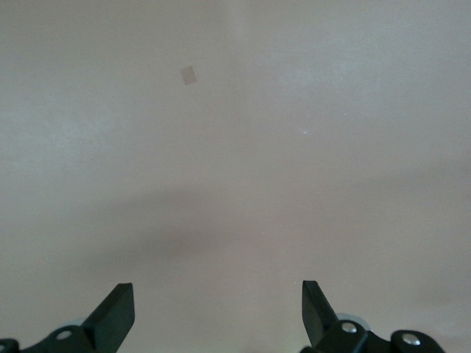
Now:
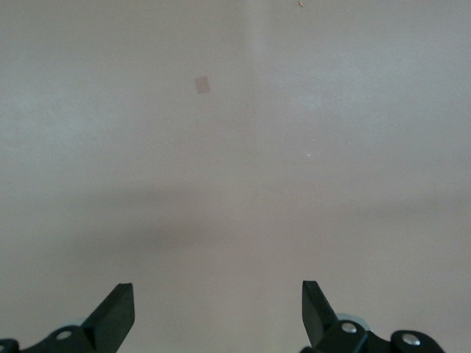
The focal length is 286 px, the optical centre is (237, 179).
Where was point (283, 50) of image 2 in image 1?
[266, 28]
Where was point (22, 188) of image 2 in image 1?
[28, 200]
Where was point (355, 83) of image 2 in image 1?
[343, 52]
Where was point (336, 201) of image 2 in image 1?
[339, 175]
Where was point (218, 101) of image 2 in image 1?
[207, 89]
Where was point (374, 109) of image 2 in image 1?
[367, 76]
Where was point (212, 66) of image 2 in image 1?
[196, 55]
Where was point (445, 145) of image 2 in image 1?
[446, 103]
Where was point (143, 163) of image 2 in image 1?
[140, 161]
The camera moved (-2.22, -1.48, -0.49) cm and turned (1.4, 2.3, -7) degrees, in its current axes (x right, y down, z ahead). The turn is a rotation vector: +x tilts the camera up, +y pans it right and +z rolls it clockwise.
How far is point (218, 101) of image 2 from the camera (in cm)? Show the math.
Same point in image 1: (207, 89)
Lens distortion: small
Without the rotation = (207, 89) rotated by (-1.4, -2.3, 7) degrees = (206, 93)
Shift in x = 206 - 218 = -12 px
Pixels from centre = 206 - 237 = -31 px
Depth = (focal length · move right - pixels from centre · move ahead) / shift = (286 · (-2.22) - (-31) · (-0.49)) / (-12) = (-634.92 - 15.19) / (-12) = -650.11 / (-12) = 54.2 cm
